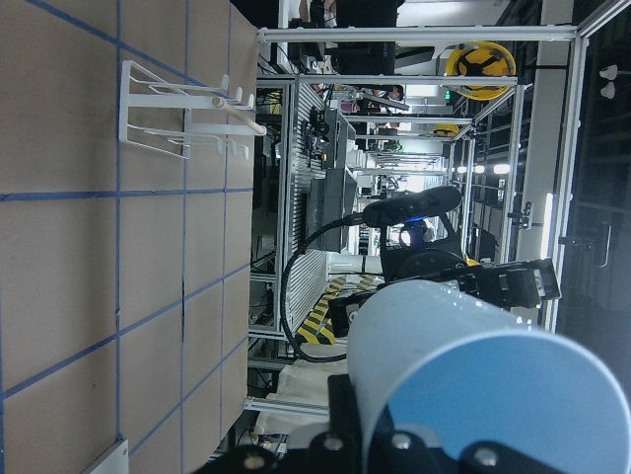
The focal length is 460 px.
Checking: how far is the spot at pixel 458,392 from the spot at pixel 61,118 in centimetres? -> Roughly 63.2 centimetres
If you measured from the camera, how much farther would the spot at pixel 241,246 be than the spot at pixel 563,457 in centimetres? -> Roughly 123.4 centimetres
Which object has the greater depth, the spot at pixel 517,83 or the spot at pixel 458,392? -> The spot at pixel 517,83
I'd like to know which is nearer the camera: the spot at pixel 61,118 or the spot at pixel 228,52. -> The spot at pixel 61,118
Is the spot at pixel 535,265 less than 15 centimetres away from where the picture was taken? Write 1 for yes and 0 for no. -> 0
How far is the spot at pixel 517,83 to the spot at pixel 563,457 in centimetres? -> Roughly 192.0 centimetres
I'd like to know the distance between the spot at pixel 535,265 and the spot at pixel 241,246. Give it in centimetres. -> Roughly 114.7 centimetres
